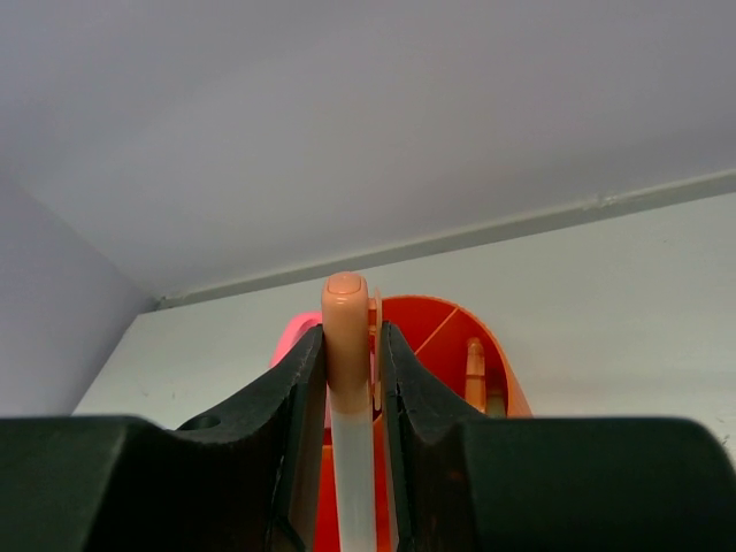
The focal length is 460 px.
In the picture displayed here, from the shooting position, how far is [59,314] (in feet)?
1.92

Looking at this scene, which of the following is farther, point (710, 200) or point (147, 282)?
point (147, 282)

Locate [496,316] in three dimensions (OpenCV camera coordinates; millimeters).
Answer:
(97, 29, 350)

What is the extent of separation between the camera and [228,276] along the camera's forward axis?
601 mm

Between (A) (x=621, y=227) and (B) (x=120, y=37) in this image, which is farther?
(B) (x=120, y=37)

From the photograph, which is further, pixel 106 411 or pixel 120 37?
pixel 106 411

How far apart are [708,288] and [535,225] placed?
0.508 feet

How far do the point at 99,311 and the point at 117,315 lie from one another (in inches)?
1.06

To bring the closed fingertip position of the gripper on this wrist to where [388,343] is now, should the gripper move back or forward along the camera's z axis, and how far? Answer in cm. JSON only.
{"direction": "back", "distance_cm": 2.5}

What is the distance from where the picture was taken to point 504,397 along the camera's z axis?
23.1 cm

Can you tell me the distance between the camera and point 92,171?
1.660 feet

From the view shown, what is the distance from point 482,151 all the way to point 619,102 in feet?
0.35

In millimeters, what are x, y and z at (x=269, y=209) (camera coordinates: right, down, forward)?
(-109, -75, 493)

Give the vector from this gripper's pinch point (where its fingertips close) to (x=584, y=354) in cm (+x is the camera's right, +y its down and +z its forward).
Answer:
(14.5, 3.0, 14.5)

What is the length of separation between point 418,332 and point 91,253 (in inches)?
21.58

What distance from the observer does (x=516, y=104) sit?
35.1 cm

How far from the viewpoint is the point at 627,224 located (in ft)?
1.15

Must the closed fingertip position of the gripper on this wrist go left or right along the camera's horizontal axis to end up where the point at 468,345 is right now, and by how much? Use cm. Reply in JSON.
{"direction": "right", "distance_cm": 5.8}

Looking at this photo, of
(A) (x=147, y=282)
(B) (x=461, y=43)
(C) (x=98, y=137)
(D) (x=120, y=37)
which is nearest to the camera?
(B) (x=461, y=43)

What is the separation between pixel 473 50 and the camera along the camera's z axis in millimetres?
329

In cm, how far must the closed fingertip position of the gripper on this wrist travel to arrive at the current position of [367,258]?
35.6

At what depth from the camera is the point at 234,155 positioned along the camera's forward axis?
44.8cm

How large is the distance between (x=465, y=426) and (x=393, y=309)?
0.25m

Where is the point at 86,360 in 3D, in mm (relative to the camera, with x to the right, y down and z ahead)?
(-380, 109, 604)

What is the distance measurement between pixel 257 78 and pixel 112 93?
0.15m

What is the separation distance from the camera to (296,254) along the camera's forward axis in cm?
54.0

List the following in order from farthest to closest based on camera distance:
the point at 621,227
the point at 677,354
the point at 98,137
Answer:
the point at 98,137, the point at 621,227, the point at 677,354
